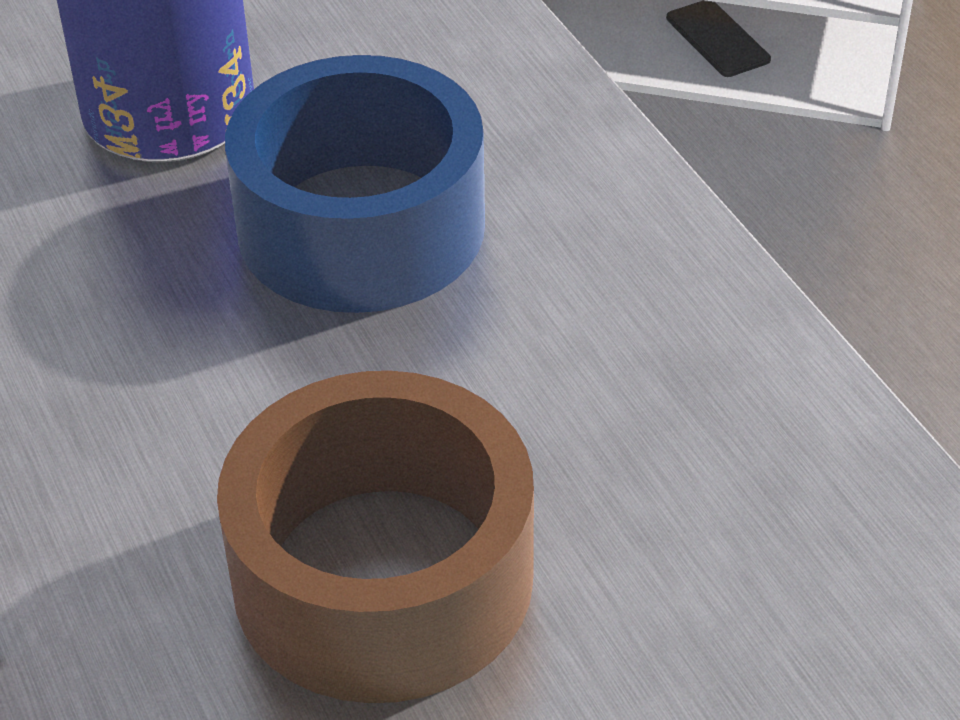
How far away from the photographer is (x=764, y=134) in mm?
2247

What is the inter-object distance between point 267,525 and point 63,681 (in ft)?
0.269

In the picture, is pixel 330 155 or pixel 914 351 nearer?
pixel 330 155

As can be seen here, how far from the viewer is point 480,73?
2.743 feet

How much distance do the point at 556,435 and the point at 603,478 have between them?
1.02 inches

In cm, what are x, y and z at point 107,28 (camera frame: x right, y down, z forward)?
(-14.5, -12.9, 74.5)

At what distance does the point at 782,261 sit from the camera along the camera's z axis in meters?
2.093

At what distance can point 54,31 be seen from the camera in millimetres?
863

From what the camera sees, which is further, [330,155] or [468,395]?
[330,155]

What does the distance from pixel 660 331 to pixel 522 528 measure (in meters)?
0.153

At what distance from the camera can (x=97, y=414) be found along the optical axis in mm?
697

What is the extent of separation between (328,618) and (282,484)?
7.2cm

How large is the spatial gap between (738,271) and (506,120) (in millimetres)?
131

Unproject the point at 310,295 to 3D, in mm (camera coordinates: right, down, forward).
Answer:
(-65, -25, 730)

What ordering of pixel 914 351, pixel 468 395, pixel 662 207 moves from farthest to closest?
pixel 914 351
pixel 662 207
pixel 468 395

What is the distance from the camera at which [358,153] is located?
31.04 inches

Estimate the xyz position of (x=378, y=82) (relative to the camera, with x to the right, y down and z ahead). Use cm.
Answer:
(-4.0, -11.1, 76.1)

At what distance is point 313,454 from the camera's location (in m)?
0.643

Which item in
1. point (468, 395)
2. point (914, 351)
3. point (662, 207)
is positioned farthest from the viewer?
point (914, 351)

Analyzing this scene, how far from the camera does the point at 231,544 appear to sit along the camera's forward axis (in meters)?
0.592

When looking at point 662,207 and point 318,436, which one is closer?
point 318,436

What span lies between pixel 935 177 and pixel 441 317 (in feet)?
5.137

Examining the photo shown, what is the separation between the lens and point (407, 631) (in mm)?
582
